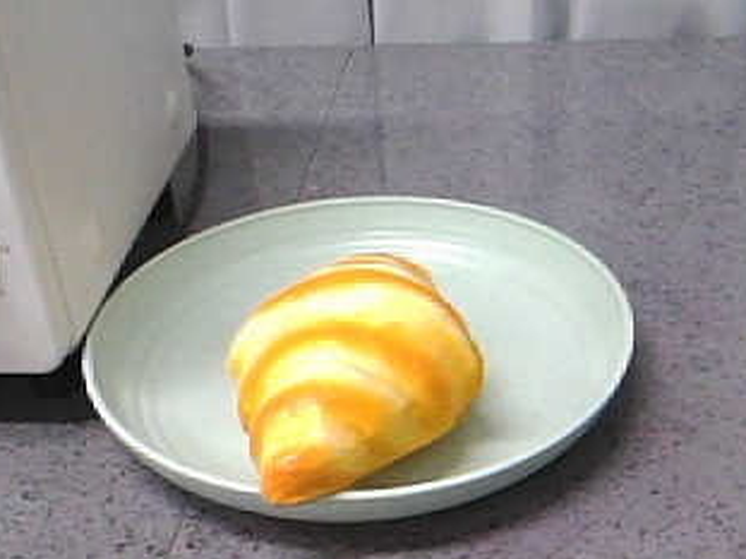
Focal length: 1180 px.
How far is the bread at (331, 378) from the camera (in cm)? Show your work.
Actual size ≈ 7.6 cm
Opposite edges: (245, 426), (454, 312)
Size in pixels = √((454 - 245)² + (426 - 312)²) = 238 px
Distance = focal length × actual size / size in pixels = 1180 × 7.6 / 238 = 37.7 cm
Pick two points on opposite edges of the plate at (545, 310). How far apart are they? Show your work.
Actual size ≈ 18.7 cm
Opposite edges: (86, 380), (631, 338)
Size in pixels = √((631 - 86)² + (380 - 338)²) = 547 px
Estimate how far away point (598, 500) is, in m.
0.381
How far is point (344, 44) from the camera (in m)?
0.737
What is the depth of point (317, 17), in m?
0.729
